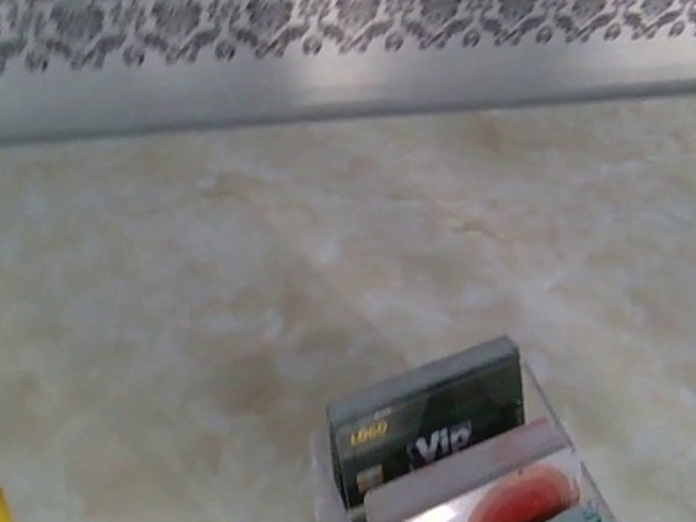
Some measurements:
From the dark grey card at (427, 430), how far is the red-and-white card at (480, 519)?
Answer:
I get 39 millimetres.
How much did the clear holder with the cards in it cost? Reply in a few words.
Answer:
Can't tell from the photo.
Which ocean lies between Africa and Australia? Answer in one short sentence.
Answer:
The Indian Ocean lies between Africa and Australia.
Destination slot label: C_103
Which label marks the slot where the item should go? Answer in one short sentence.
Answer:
The item should go in the slot labelled C_103.
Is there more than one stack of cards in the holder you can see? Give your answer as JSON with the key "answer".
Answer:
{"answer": "yes"}
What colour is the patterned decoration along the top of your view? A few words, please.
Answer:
Dark grey on silver
